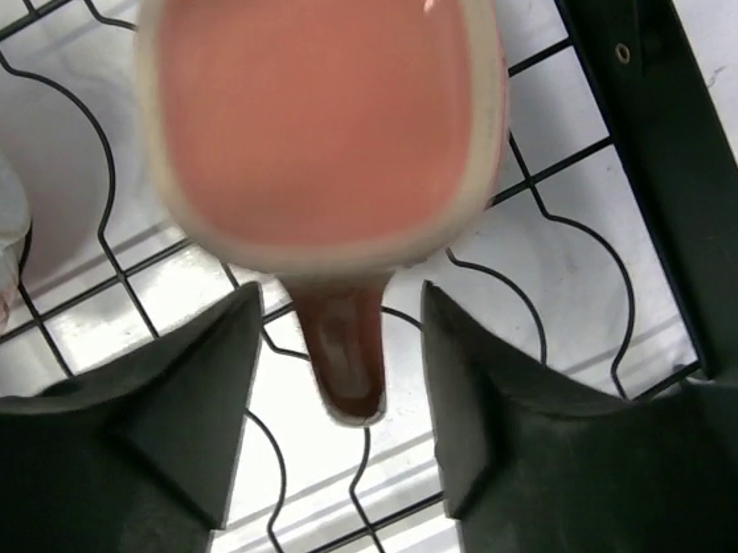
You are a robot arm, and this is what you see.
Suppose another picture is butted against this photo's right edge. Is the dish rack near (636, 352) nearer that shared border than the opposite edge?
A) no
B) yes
B)
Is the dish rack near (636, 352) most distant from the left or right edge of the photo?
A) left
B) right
A)
